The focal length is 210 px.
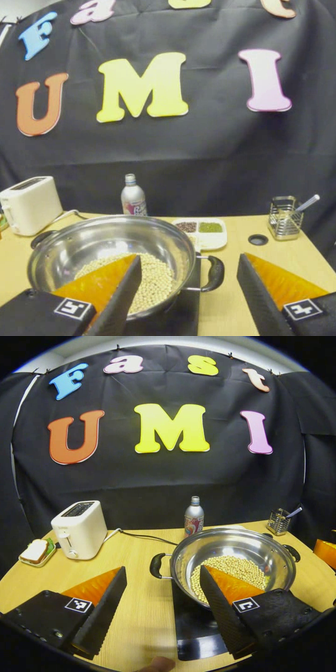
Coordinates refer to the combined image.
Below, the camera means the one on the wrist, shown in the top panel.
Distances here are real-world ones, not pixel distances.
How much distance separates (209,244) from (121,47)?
0.90 meters

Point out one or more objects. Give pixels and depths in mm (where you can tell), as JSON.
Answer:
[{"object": "cooktop", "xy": [161, 334]}, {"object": "pot", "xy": [98, 242], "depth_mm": 374}, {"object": "wire holder", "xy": [284, 216]}, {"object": "divided grain dish", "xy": [202, 230], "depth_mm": 528}]

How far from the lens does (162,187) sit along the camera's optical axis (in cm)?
77.5

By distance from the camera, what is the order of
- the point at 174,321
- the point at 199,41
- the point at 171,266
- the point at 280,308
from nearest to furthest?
the point at 280,308
the point at 174,321
the point at 171,266
the point at 199,41

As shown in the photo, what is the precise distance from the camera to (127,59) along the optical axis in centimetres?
71.8

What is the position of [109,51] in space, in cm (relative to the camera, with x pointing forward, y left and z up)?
(72.1, 26.9, 57.3)

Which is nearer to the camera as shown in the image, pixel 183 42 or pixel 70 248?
pixel 70 248

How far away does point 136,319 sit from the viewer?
0.14 metres

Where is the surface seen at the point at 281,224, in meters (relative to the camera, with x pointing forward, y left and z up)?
(0.425, -0.277, -0.157)

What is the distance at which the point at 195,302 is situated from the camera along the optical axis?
0.25 metres

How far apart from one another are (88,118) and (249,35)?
76.2 centimetres

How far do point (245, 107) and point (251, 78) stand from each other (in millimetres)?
135

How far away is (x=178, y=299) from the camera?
0.26m

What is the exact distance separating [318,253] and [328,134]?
1.747 feet

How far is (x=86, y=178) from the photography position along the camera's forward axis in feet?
2.68

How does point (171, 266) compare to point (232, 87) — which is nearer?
point (171, 266)

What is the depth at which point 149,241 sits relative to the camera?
366 millimetres

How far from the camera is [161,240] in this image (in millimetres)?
352
